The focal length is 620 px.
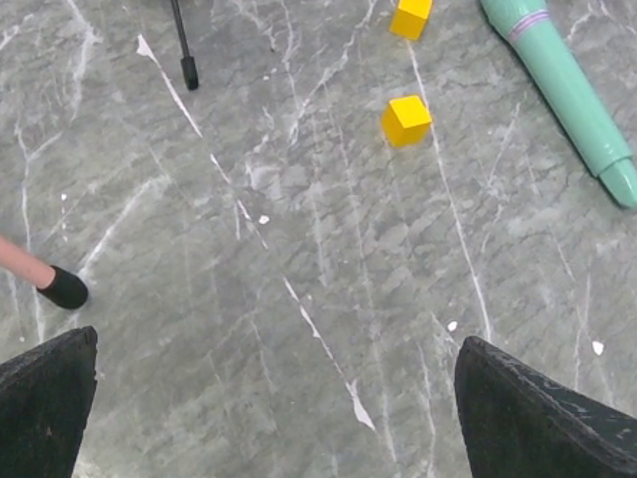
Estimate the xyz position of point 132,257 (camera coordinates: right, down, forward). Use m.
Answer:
(-0.115, 0.012, 0.381)

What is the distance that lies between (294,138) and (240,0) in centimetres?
13.6

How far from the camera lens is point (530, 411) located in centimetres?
10.1

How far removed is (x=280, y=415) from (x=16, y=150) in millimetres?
240

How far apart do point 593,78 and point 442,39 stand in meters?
0.140

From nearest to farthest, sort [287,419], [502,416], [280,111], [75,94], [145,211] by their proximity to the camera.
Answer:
[502,416], [287,419], [145,211], [75,94], [280,111]

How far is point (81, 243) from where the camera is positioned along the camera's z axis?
37.7cm

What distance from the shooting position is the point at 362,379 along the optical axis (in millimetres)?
377

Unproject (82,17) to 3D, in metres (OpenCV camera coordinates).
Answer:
(-0.174, -0.162, 0.458)

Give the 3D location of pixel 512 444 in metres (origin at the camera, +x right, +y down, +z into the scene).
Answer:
(0.034, 0.036, 0.108)

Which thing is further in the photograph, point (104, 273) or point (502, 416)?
point (104, 273)

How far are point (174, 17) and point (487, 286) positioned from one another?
1.007 feet

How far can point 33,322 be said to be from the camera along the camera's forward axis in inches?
13.71

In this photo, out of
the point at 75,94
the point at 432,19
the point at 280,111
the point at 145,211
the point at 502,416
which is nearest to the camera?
the point at 502,416

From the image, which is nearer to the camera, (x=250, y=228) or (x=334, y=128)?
(x=250, y=228)

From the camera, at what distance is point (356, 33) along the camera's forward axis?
513mm

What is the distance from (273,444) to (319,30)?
1.069 ft

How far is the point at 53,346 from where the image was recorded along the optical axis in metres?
0.126

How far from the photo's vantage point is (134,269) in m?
0.377

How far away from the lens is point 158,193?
0.405 meters

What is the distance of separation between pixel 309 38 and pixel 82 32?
171 mm

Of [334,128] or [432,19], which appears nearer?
[334,128]

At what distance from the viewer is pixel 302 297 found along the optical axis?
394 mm
